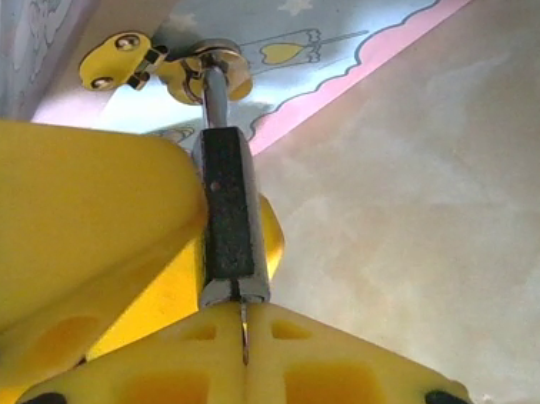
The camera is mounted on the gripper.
Question: If a cloth is pulled across the picture starting from the left edge, which gets covered first: the key @ 246,333 or the gold hasp @ 117,57?
Answer: The gold hasp

Question: In the camera's view, which way would the gold hasp @ 117,57 need to slide to line up with the padlock @ 227,214: left or right?
Answer: Right

